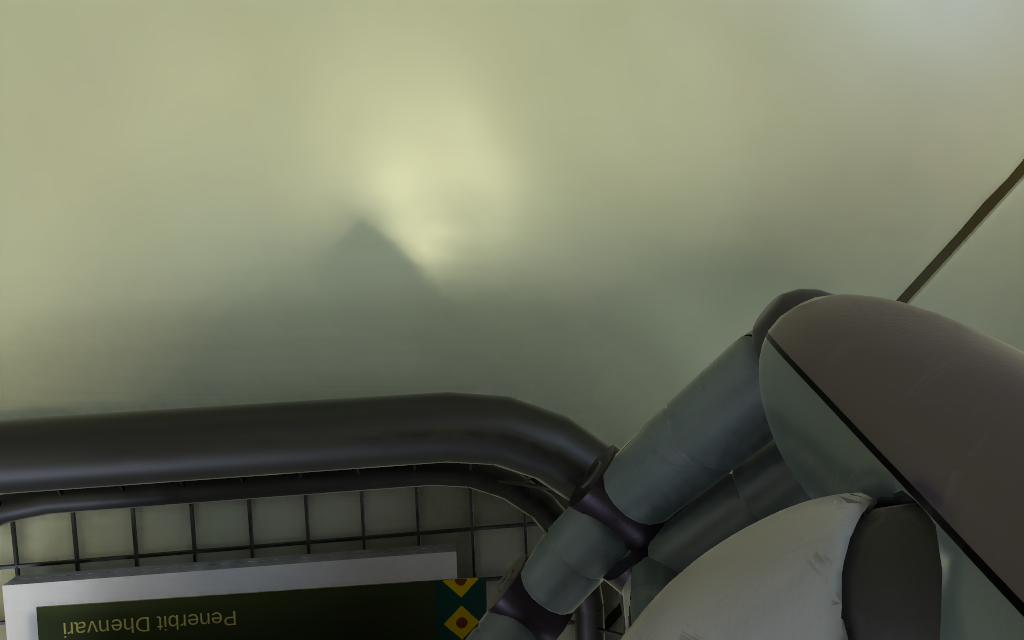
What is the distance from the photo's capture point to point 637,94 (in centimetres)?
21.4

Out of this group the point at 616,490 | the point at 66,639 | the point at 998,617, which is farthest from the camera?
the point at 66,639

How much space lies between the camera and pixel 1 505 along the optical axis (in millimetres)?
196

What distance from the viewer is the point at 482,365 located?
8.47 inches

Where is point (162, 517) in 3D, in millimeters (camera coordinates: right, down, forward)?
(-88, 50, 208)

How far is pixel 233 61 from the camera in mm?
201

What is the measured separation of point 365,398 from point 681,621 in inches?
4.67

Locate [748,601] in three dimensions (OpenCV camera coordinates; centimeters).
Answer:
(2.3, 2.8, 8.2)

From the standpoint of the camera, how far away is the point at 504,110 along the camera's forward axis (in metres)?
0.21

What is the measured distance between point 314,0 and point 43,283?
9.5 centimetres

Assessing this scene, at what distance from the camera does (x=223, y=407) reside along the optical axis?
0.621ft

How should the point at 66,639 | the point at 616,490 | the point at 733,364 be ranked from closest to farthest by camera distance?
the point at 733,364, the point at 616,490, the point at 66,639

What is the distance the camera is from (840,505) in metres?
0.08

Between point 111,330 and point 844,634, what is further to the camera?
point 111,330

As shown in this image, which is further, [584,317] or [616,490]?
[584,317]

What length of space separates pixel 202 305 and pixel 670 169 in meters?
0.12

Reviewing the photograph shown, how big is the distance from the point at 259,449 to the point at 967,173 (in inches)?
7.83

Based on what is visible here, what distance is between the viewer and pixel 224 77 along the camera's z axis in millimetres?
201

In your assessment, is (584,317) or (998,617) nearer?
(998,617)

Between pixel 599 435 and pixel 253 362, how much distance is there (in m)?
0.09

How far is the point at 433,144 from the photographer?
0.684 feet

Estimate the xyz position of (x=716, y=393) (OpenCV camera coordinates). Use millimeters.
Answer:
(34, 12, 137)

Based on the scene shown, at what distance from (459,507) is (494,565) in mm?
19
